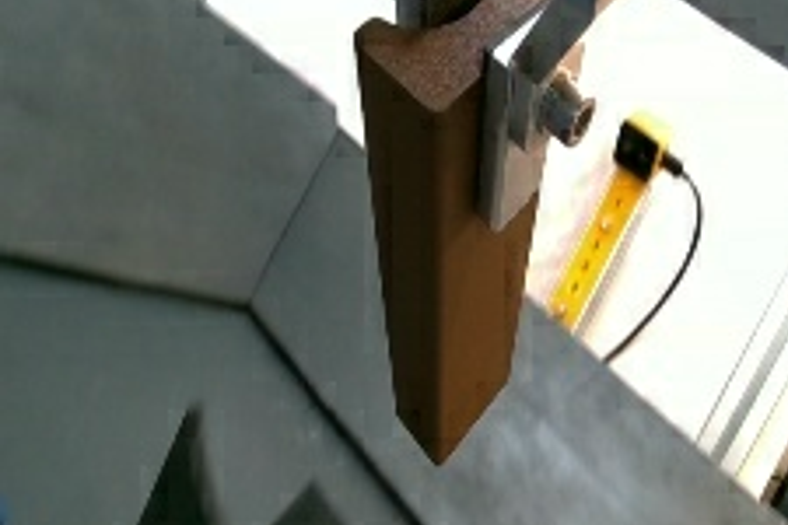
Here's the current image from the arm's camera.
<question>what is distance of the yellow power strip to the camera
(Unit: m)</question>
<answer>0.527 m</answer>
